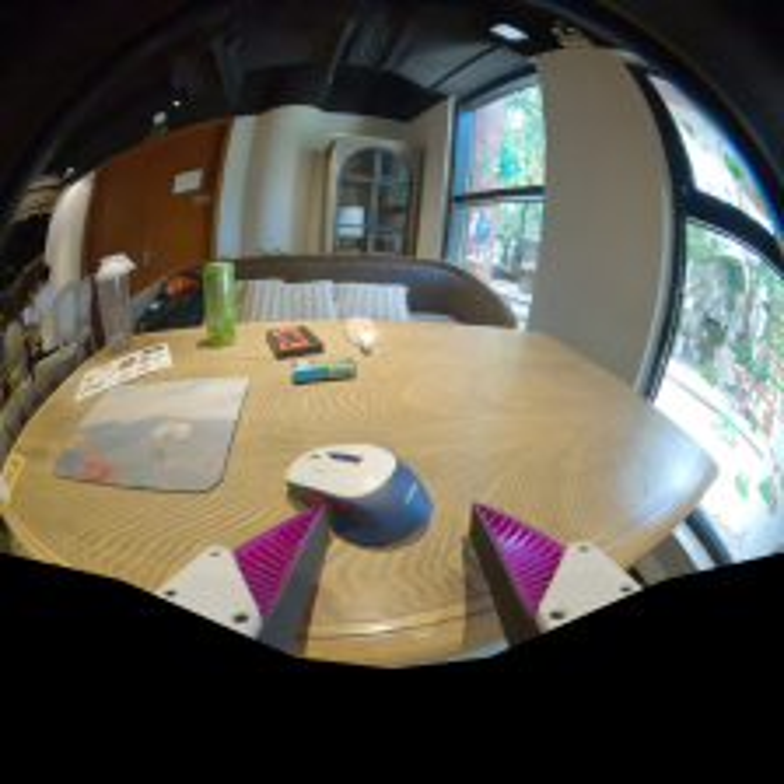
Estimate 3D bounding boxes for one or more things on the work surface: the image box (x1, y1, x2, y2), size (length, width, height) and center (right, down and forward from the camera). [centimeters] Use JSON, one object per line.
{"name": "white and blue computer mouse", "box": [287, 444, 430, 546], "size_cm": [9.4, 4.9, 4.5], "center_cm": [-2.2, 7.0, 19.7]}

